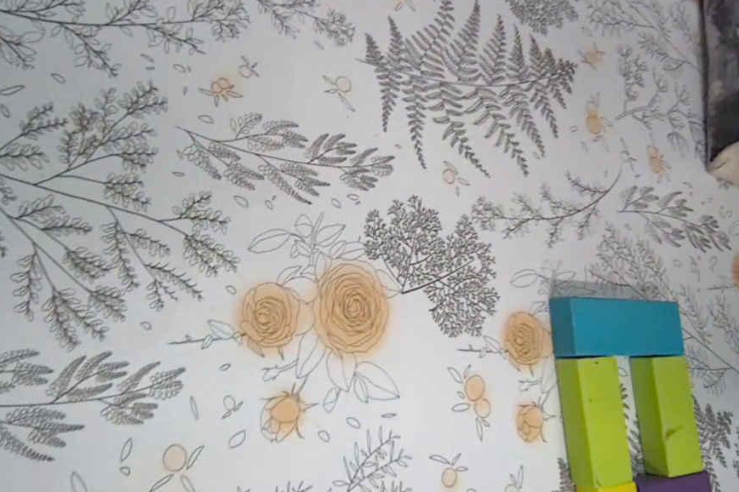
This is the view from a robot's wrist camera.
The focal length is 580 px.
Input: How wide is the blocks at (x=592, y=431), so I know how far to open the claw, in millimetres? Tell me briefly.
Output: For the blocks at (x=592, y=431), the width is 33 mm.
